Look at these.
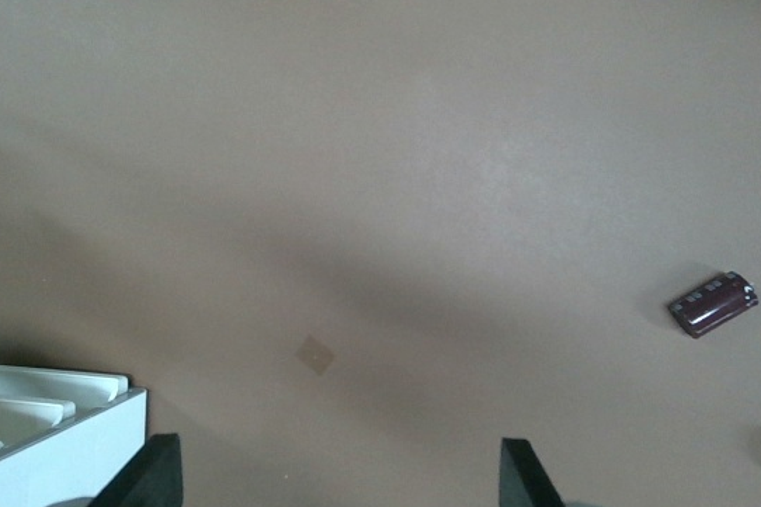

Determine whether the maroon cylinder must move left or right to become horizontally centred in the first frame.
left
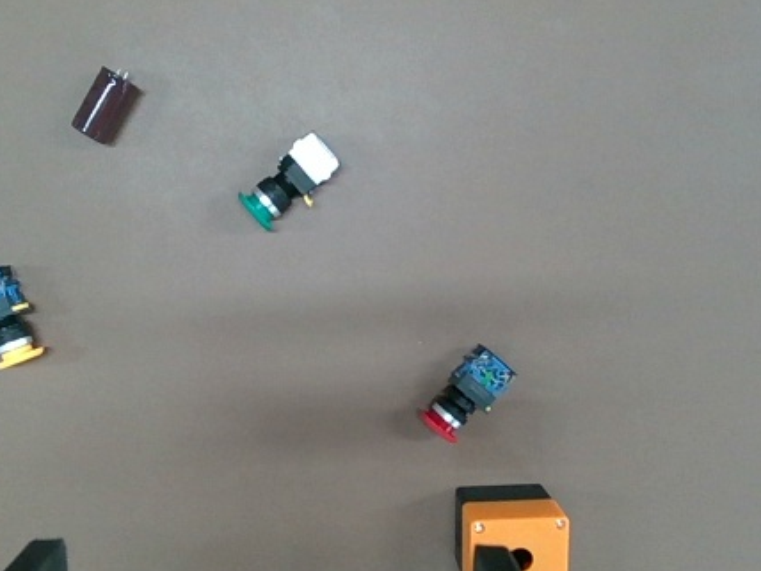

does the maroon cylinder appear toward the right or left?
left
